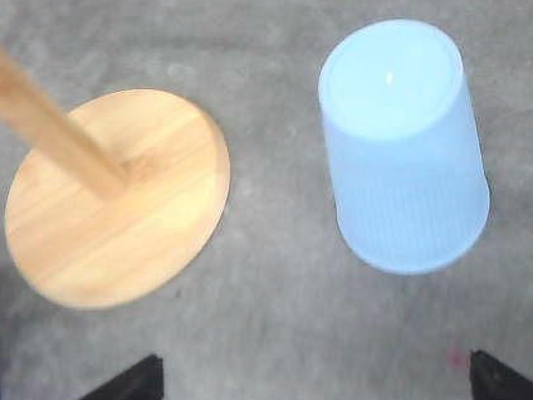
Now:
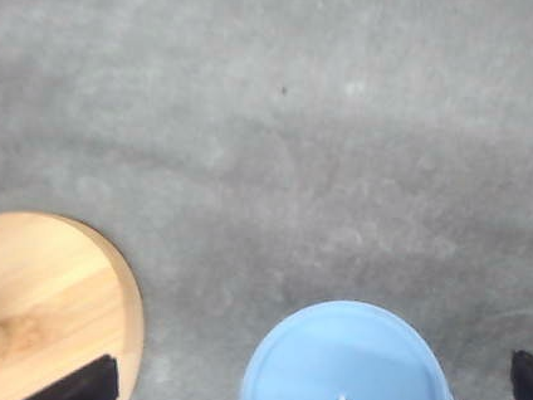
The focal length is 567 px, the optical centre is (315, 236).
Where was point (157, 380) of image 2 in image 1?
[244, 194]
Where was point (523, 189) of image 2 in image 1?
[525, 21]
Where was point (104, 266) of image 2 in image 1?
[195, 116]
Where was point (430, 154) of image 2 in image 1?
[447, 7]
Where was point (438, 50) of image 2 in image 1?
out of view
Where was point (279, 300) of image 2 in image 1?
hidden
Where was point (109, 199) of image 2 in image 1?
[194, 77]
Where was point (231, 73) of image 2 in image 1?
out of view
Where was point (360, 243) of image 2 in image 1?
hidden
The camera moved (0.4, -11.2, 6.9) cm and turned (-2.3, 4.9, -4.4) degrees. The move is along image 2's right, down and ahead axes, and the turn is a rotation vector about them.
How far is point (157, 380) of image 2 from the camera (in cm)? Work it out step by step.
In image 1: (244, 194)
Lens distortion: small
Corrected for the turn = (244, 194) rotated by (2.3, -4.9, 4.4) degrees = (198, 163)
Disparity in y = 163 - 380 = -217 px
Pixels from centre = 163 - 236 = -73 px
Depth = (focal length × move down - pixels from centre × move ahead) / disparity = (567 × (-11.2) - (-73) × 6.9) / (-217) = (-6350.4 - (-503.7)) / (-217) = -5846.7 / (-217) = 26.9 cm
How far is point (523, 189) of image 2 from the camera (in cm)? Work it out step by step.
In image 1: (525, 21)
Lens distortion: small
Corrected for the turn = (525, 21) rotated by (2.3, -4.9, 4.4) degrees = (491, 16)
Disparity in y = 16 - 189 = -173 px
Pixels from centre = 16 - 236 = -220 px
Depth = (focal length × move down - pixels from centre × move ahead) / disparity = (567 × (-11.2) - (-220) × 6.9) / (-173) = (-6350.4 - (-1518)) / (-173) = -4832.4 / (-173) = 27.9 cm
